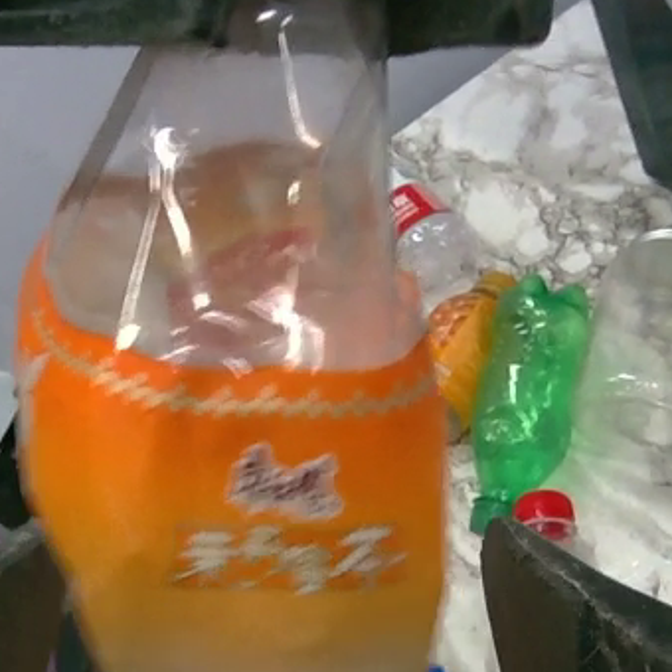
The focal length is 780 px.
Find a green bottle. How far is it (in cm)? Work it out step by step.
Location: (524, 408)
Endpoints: (477, 398), (573, 416)
Size in pixels = √((573 − 477)² + (416 − 398)²) = 98 px
True size ≈ 5.5 cm
Depth = focal length × true size / size in pixels = 780 × 5.5 / 98 = 43.8 cm
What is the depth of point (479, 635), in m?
0.43
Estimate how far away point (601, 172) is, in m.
0.60
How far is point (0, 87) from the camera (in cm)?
65.6
